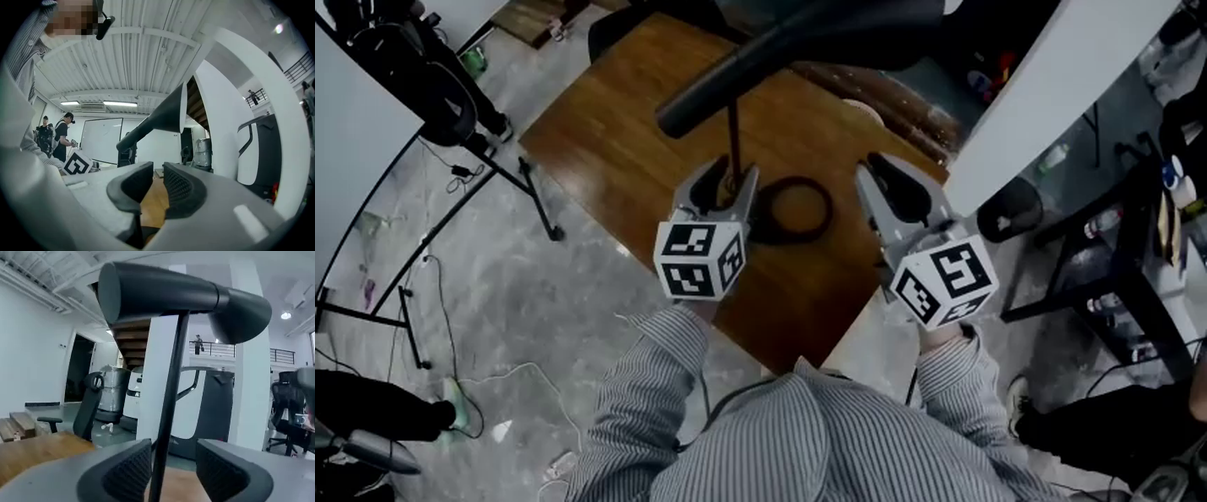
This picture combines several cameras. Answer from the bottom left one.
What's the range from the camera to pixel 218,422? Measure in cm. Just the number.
116.7
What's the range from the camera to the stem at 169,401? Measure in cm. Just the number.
12.1
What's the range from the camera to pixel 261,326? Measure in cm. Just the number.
16.8
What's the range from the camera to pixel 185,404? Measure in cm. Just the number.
135.0
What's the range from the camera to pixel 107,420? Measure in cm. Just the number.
225.3
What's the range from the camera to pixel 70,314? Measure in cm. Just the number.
310.4
